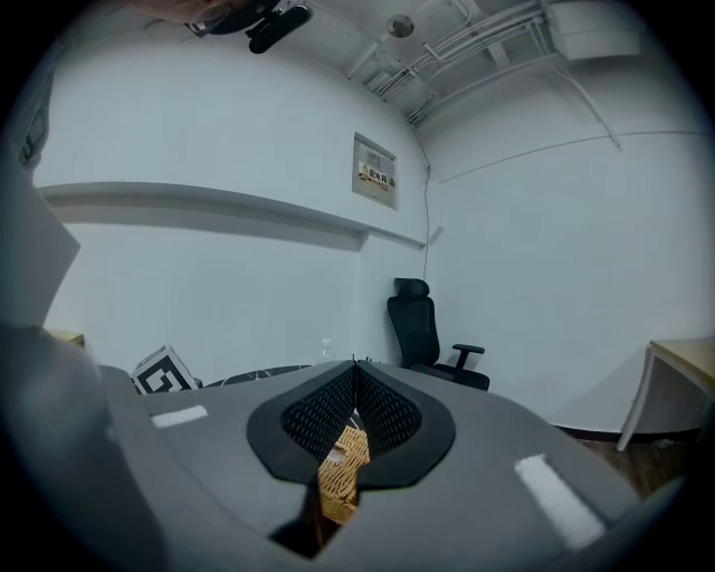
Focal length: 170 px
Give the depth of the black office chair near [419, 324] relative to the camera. 1.159 meters
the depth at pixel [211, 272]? 0.663 meters
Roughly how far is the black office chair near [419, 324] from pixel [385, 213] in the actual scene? 0.828 meters
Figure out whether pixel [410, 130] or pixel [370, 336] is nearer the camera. pixel [370, 336]
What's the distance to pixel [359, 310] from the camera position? 1.148 meters
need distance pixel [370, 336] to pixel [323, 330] 0.318 meters
